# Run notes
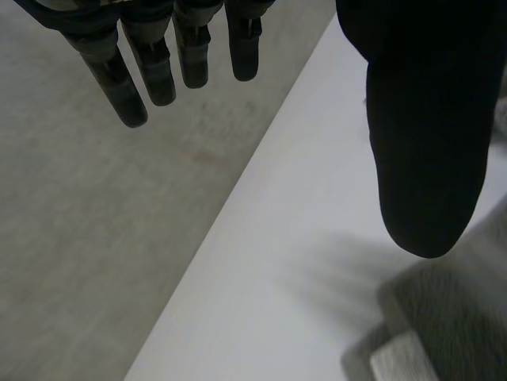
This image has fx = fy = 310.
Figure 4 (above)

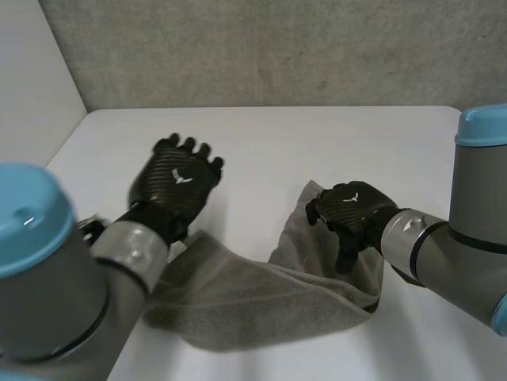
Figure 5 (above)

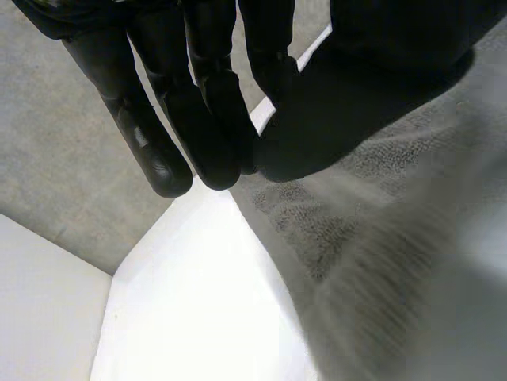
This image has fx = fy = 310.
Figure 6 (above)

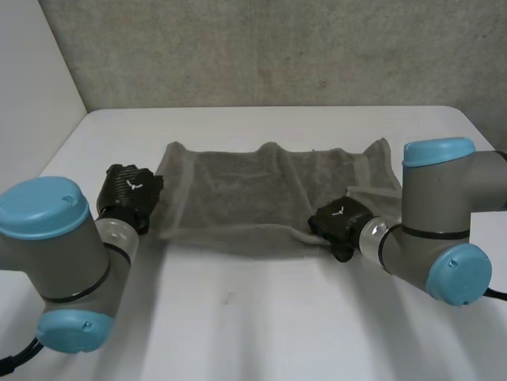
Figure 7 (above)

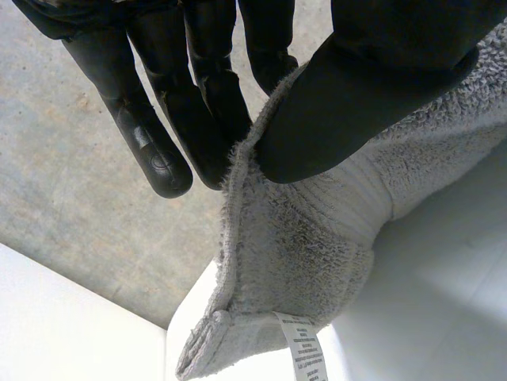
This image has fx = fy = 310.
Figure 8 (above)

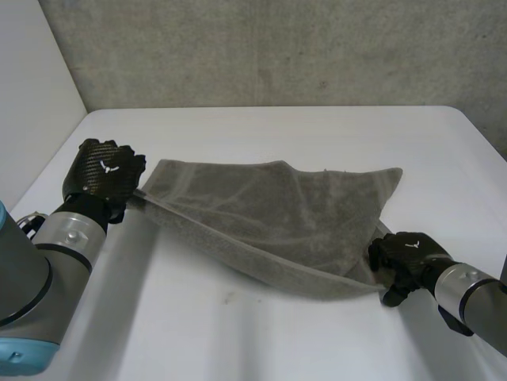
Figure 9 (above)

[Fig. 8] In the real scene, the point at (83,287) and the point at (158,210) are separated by 0.221 m, point to point.
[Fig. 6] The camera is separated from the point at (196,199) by 0.584 m.
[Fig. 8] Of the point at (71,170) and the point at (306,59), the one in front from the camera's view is the point at (71,170).
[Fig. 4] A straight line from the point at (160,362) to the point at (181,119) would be 0.511 m long.
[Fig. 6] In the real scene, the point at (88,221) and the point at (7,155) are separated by 0.186 m, point to point.
